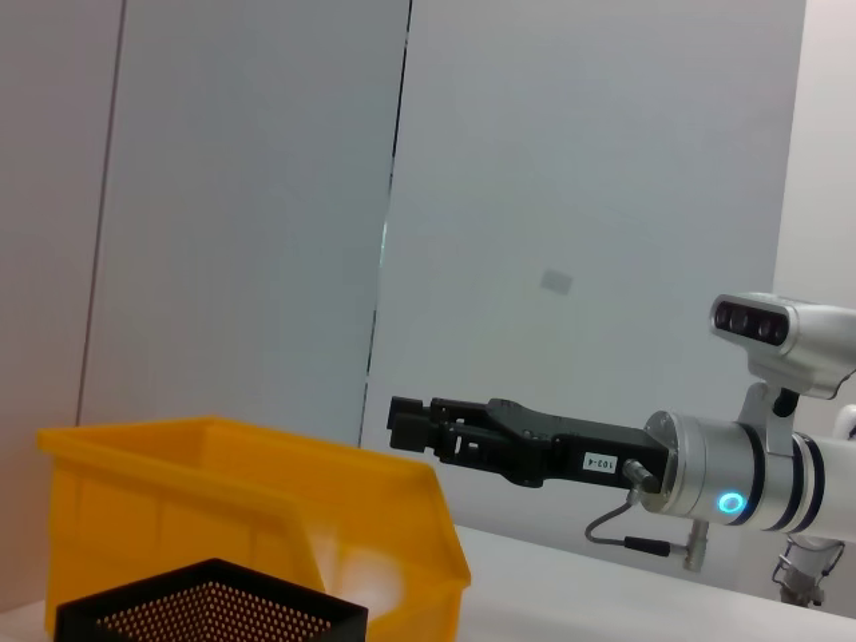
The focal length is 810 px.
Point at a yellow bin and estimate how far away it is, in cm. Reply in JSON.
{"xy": [345, 522], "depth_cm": 51.8}
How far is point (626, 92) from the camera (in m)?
0.829
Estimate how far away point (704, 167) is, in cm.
80.3
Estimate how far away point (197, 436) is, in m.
0.568
